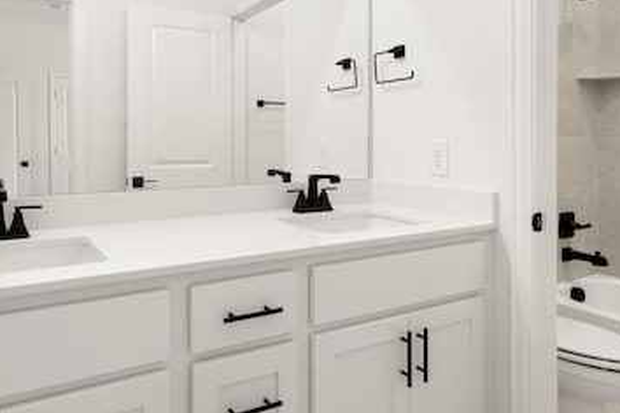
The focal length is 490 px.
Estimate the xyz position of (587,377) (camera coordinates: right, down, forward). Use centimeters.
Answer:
(93, 57, 194)

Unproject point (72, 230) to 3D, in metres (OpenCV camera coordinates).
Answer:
(-0.70, 0.07, 1.36)

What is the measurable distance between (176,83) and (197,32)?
20 cm

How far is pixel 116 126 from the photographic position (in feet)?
4.83

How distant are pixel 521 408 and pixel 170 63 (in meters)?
1.53

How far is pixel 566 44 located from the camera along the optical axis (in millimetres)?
2735

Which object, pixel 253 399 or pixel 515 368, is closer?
pixel 253 399

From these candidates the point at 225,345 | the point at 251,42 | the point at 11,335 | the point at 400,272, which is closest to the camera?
the point at 11,335

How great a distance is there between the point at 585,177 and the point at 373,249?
2.06m

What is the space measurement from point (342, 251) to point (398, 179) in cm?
77

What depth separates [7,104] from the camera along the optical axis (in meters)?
1.27

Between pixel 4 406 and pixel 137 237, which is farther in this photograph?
pixel 137 237

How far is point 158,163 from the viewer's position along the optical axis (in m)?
1.57

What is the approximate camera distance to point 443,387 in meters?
1.58

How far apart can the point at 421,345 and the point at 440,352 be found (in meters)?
0.10

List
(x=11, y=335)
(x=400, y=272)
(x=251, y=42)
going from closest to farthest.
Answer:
(x=11, y=335)
(x=400, y=272)
(x=251, y=42)

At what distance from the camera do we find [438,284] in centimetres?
153

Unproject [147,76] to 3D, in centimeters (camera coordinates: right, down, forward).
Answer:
(-55, -44, 153)

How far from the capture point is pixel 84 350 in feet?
2.98

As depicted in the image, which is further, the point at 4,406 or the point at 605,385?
the point at 605,385

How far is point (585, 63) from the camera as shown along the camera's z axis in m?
2.84

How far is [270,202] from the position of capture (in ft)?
6.06

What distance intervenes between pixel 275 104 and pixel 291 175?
0.94ft
